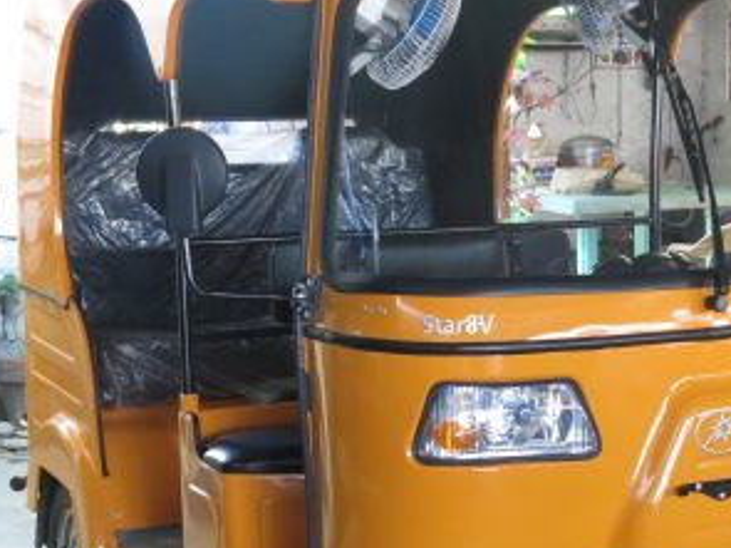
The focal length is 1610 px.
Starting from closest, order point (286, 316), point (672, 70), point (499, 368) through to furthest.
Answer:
point (499, 368) < point (672, 70) < point (286, 316)

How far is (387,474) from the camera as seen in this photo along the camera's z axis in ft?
10.9

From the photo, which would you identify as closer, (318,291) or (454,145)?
(318,291)

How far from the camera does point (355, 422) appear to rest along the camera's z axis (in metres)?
3.37

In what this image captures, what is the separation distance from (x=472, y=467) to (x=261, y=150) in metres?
2.78

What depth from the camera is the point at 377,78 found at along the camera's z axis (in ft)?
12.9

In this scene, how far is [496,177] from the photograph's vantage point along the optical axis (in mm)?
5467

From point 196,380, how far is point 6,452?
372 centimetres

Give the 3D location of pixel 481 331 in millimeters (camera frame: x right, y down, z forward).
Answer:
(235, 115, 3257)

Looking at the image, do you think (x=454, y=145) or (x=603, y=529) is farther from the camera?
(x=454, y=145)

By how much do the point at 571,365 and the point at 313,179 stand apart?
71 cm

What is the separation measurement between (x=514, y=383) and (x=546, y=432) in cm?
13

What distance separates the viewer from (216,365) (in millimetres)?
5385

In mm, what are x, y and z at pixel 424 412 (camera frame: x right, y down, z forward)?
(121, 283, 3285)

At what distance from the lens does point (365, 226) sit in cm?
375

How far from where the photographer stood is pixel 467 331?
3259mm

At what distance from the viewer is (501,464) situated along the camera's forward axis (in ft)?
10.8

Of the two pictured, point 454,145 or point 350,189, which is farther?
point 454,145

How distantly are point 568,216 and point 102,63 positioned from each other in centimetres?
174

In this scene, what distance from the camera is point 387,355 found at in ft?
10.9

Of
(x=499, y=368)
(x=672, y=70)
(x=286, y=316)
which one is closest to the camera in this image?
(x=499, y=368)

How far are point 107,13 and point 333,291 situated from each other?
213cm

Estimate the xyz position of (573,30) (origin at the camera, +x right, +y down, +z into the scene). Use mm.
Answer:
(567, -660, 4409)
